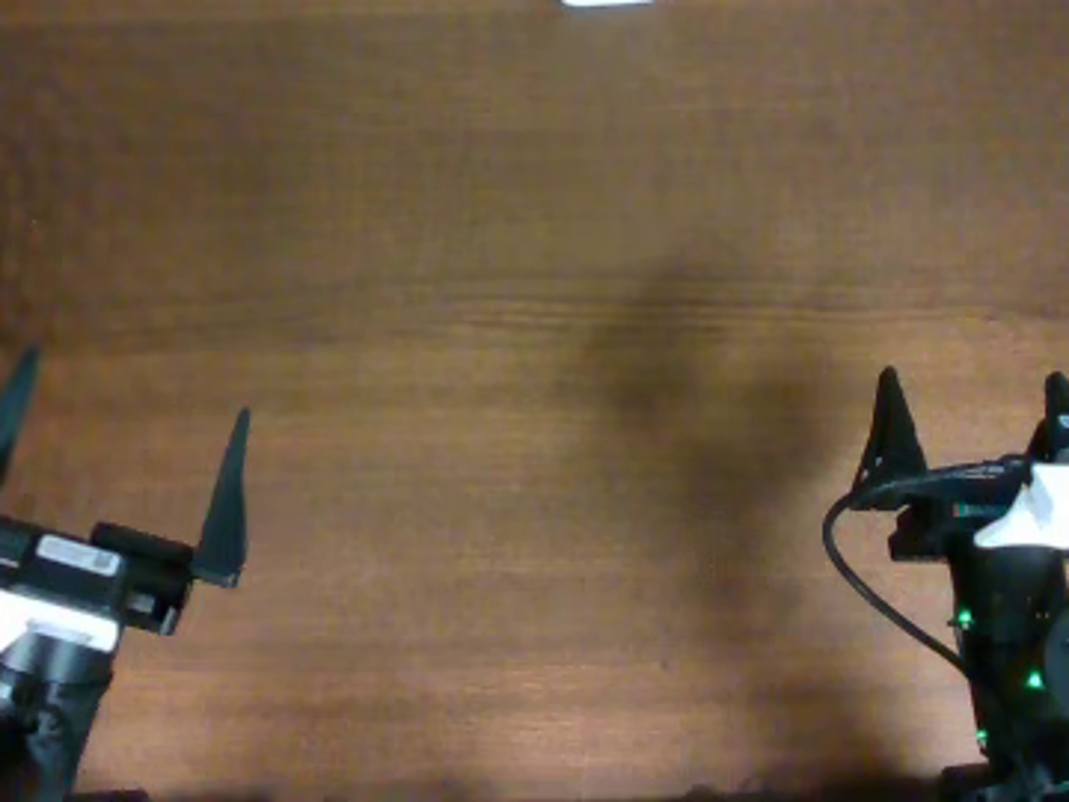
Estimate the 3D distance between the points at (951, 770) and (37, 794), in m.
0.461
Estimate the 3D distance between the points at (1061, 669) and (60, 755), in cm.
44.5
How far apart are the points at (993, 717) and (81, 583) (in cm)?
44.3
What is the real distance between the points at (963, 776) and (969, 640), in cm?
7.4
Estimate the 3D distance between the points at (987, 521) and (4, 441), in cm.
48.9
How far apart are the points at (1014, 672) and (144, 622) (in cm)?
40.1
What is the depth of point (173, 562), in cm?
64.6
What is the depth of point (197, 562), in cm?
60.2
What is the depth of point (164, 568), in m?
0.645
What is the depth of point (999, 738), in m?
0.663
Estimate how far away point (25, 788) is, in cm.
55.2
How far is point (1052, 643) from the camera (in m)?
0.602
